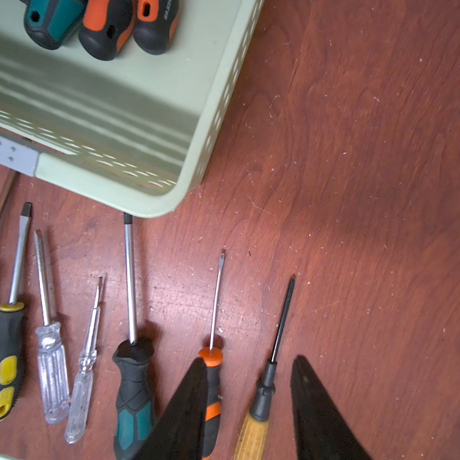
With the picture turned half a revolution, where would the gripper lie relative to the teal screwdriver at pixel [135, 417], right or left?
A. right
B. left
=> B
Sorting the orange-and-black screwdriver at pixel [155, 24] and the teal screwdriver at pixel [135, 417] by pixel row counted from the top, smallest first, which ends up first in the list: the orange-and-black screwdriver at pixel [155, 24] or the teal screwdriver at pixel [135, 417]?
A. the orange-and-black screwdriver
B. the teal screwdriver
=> A
